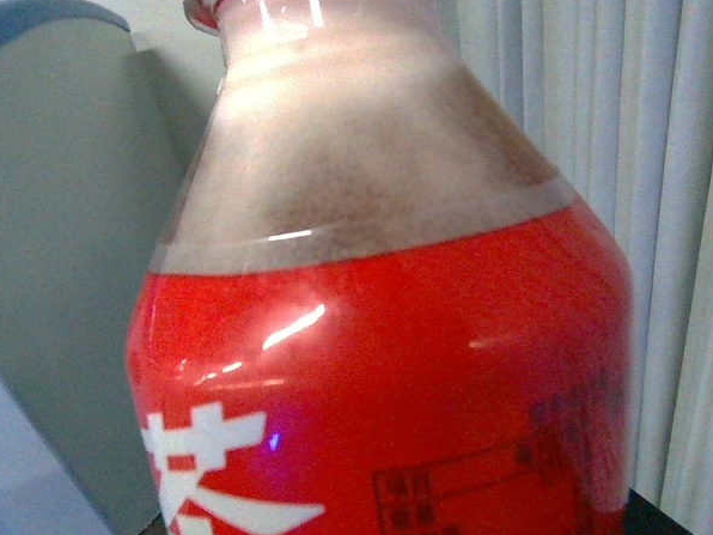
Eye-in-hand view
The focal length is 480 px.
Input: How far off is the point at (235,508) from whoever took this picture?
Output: about 6.2 cm
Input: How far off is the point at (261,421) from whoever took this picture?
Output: about 6.0 cm
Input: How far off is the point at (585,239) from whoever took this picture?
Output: about 7.6 cm
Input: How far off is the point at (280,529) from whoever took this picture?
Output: about 6.1 cm
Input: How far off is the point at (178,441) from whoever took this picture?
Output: about 6.4 cm
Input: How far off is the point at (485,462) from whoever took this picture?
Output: about 6.0 cm
